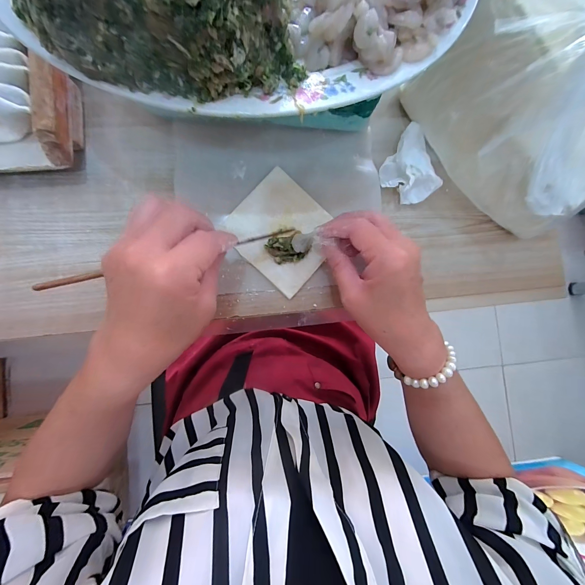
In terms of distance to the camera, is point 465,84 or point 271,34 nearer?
point 271,34

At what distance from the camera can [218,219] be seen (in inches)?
10.70

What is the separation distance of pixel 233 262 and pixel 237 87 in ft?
0.47

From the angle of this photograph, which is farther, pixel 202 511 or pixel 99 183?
pixel 99 183

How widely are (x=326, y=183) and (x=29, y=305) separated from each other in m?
0.31

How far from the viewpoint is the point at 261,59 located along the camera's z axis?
0.18m

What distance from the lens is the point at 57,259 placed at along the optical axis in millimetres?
259

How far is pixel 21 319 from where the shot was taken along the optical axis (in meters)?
0.25

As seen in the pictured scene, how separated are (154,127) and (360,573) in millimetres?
393

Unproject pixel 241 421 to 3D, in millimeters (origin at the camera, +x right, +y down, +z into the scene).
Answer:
(-54, 138, 297)

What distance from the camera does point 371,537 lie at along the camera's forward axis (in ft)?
0.62

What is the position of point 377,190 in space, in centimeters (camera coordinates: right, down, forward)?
(8.9, -10.6, 29.0)

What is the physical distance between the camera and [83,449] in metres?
0.22

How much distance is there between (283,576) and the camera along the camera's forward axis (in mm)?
161

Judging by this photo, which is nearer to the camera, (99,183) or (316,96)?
(316,96)

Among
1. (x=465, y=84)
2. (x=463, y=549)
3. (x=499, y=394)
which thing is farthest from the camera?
(x=499, y=394)

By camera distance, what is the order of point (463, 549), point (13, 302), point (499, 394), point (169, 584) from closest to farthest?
1. point (169, 584)
2. point (463, 549)
3. point (13, 302)
4. point (499, 394)

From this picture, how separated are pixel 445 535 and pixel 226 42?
1.144 feet

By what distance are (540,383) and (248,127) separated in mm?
1574

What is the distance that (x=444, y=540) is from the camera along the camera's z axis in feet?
0.62

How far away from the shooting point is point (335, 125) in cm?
28.3

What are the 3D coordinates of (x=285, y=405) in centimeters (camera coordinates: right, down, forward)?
(-0.8, 12.1, 30.0)

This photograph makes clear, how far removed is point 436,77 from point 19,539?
0.48 m
